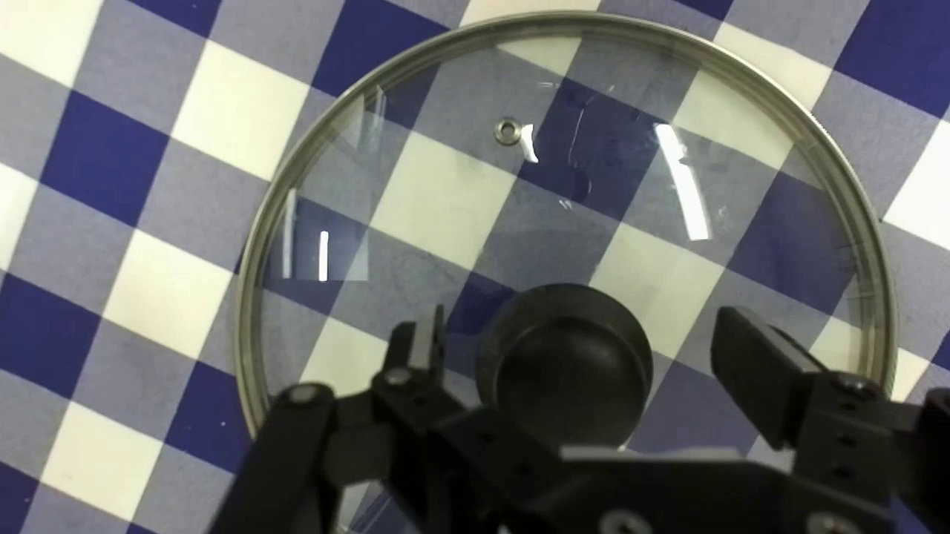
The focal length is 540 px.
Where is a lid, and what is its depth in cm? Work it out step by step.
Pixel: (476, 215)
Edges: (260, 211), (881, 249)
Size in the image = √((881 - 260)² + (249 - 211)²) = 622 px
True size ≈ 23.8 cm
Depth = focal length × true size / size in the image = 540 × 23.8 / 622 = 20.7 cm
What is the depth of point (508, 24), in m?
0.204
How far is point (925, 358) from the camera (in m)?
0.212
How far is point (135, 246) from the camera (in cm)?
22.4
